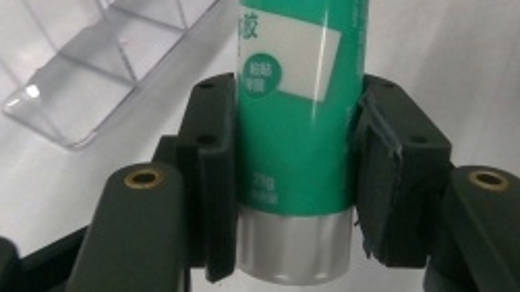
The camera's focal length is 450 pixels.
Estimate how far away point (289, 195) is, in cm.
8.0
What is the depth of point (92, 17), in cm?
18.0
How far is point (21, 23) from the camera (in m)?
0.154
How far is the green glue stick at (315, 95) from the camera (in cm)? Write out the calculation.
Physical size ≈ 2.1 cm
Endpoints: (239, 94), (360, 96)
Size in pixels = √((360 − 239)² + (96 − 94)²) = 121 px
Depth = focal length × physical size ÷ size in pixels = 450 × 2.1 ÷ 121 = 7.8 cm
